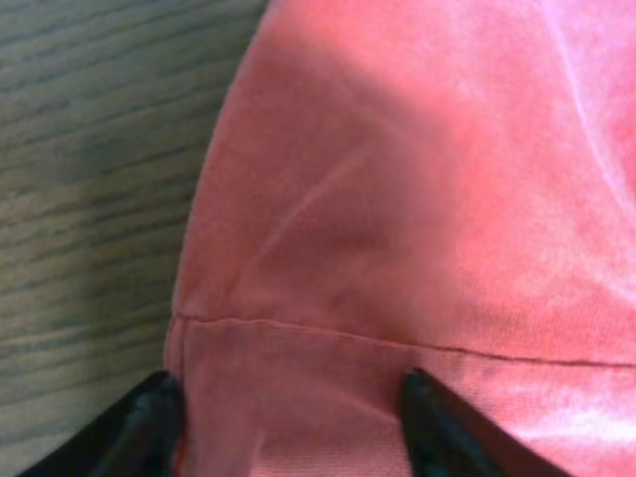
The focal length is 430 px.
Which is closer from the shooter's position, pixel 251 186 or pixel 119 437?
pixel 119 437

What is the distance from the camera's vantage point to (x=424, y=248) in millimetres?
96

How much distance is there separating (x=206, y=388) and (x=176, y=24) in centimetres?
8.5

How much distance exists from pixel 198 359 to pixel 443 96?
79 millimetres

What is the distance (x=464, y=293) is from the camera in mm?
96

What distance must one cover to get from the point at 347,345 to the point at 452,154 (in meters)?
0.05

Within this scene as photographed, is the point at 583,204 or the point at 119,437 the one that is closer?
the point at 119,437

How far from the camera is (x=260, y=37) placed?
0.09 m

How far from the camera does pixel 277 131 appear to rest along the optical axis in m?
0.10

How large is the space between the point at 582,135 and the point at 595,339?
4.4 centimetres

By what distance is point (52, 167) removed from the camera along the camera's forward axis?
99 millimetres

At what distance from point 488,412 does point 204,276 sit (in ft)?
0.23

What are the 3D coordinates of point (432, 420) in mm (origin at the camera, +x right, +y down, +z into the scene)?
(20, 33, 79)

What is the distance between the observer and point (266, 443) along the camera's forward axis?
0.10 metres

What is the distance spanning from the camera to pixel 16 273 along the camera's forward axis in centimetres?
9.9

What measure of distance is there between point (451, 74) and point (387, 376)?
0.219 feet

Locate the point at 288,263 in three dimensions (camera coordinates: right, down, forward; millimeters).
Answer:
(-7, 5, 96)

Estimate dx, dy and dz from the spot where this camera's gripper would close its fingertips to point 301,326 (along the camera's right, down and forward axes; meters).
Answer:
(0.004, -0.014, 0.001)

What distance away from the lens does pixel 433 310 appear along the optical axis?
0.10 meters

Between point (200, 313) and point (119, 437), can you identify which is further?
point (200, 313)

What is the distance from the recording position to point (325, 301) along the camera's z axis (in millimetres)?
96

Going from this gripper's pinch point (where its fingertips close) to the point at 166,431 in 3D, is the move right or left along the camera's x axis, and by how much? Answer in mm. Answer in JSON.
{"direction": "left", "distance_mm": 25}

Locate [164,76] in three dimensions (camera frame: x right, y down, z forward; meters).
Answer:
(-0.036, -0.038, 0.099)

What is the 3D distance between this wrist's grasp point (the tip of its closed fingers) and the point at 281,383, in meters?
0.002
